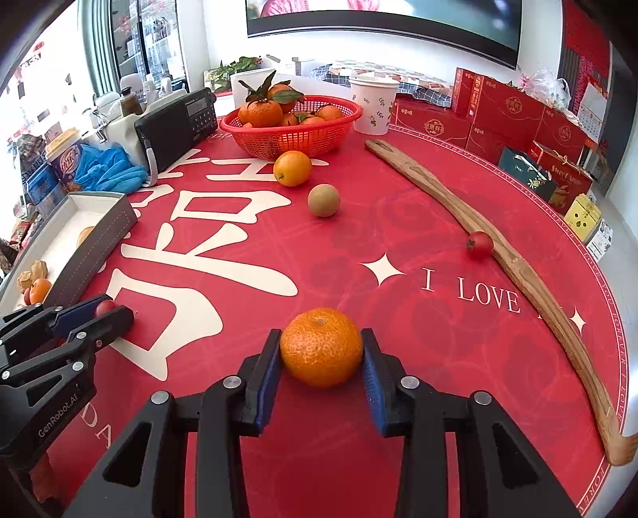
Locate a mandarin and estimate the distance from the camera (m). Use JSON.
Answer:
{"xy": [321, 347], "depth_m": 0.092}

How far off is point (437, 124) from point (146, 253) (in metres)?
1.316

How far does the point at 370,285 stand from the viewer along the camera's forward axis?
0.150 metres

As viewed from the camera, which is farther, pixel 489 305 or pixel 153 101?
pixel 153 101

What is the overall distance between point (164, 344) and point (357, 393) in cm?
11.5

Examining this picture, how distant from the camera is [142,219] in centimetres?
20.2

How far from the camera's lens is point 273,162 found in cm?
25.2

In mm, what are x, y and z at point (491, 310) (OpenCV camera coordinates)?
(113, 25, 134)

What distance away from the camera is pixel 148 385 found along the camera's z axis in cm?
10.7

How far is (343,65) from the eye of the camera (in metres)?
1.081

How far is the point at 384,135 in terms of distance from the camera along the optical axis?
0.306 m

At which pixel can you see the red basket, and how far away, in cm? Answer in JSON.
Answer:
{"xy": [291, 140], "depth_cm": 21.3}

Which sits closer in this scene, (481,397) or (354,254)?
(481,397)

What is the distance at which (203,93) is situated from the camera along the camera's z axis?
27.7 cm

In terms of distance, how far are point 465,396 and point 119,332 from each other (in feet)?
0.680

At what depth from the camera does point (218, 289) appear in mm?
149

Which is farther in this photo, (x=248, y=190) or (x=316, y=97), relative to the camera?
(x=316, y=97)

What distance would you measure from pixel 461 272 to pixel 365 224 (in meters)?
0.081

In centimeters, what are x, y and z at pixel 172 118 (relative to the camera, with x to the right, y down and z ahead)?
(-20.3, -21.0, 24.0)
